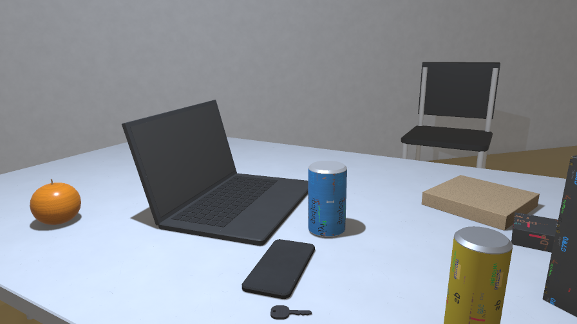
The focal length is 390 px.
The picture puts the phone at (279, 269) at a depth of 57.1 centimeters.
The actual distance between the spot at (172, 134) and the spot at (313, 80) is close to 220.5 centimeters.
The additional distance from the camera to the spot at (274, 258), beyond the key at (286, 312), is 11.5 centimeters.
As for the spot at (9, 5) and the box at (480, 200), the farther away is the spot at (9, 5).
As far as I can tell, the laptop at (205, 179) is 86.8 centimeters from the camera.
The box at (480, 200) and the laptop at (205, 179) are 56.2 centimeters apart.
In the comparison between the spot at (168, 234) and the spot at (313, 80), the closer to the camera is the spot at (168, 234).
